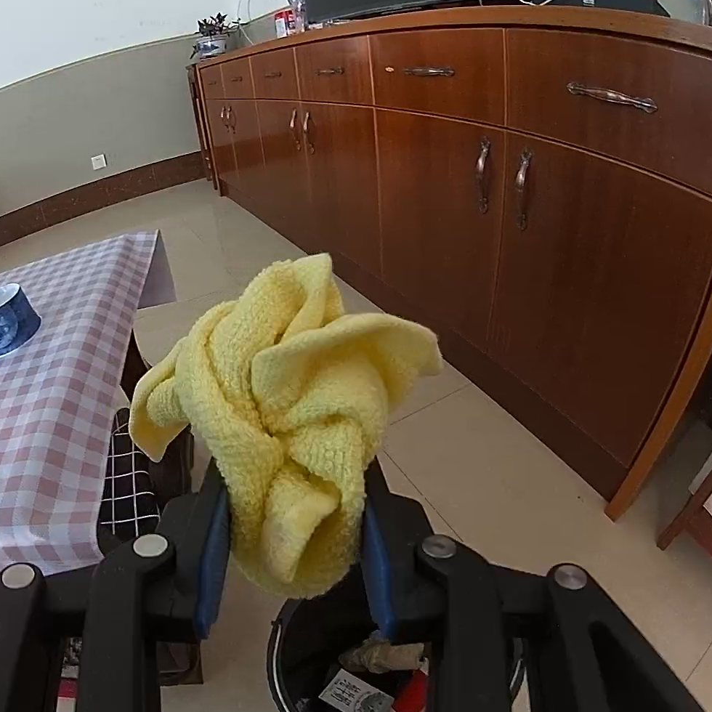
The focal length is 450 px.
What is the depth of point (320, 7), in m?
1.288
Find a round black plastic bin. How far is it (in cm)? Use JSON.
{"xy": [312, 633], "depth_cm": 43.6}
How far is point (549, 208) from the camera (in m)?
0.584
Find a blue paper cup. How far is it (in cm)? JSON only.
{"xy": [4, 318], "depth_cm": 41.0}
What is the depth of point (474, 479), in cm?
75.2
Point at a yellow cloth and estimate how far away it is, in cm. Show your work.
Pixel: (287, 387)
Opposite edges: (228, 491), (397, 317)
Size in pixels = √((397 - 228)² + (491 - 317)²) = 243 px
Actual size ≈ 5.9 cm
Distance = focal length · actual size / size in pixels = 450 · 5.9 / 243 = 10.9 cm
